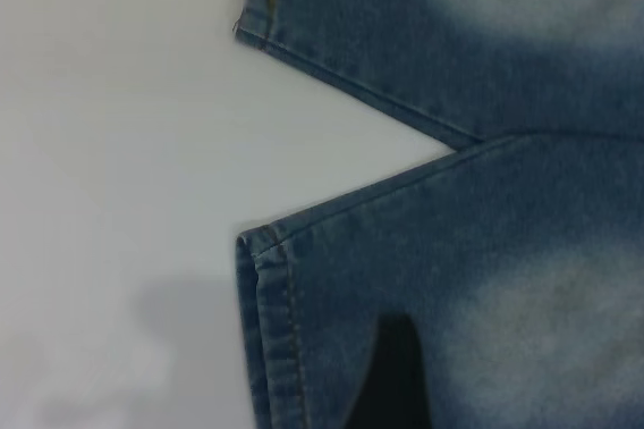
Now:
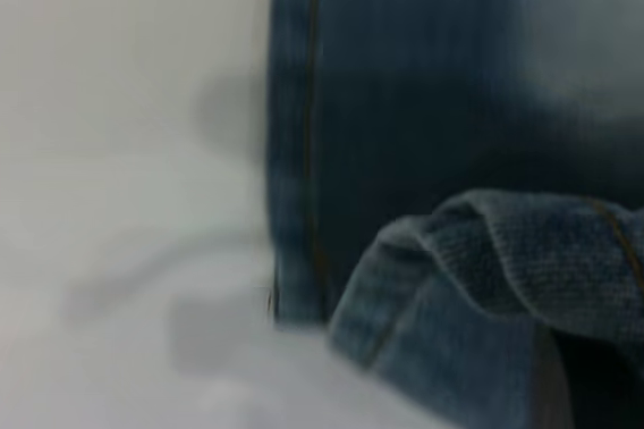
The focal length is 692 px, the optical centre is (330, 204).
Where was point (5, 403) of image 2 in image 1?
[233, 110]
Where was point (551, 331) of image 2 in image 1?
on the gripper
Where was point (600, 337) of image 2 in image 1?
on the gripper
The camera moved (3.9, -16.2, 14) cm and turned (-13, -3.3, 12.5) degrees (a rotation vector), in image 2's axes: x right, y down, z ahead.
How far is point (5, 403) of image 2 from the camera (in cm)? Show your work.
In image 1: (233, 110)
Lens distortion: small
Corrected for the turn = (233, 110) rotated by (13, 3.3, -12.5) degrees = (232, -35)
Disparity in y = -35 - 403 = -438 px
Pixels from centre = -35 - 204 = -239 px
Depth = (focal length · move down - pixels from centre · move ahead) / disparity = (692 · (-16.2) - (-239) · 14) / (-438) = (-11210.4 - (-3346)) / (-438) = -7864.4 / (-438) = 18.0 cm
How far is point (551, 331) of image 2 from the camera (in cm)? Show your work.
In image 1: it moves with the camera, so can't triangulate
Estimated depth ≈ 11.6 cm
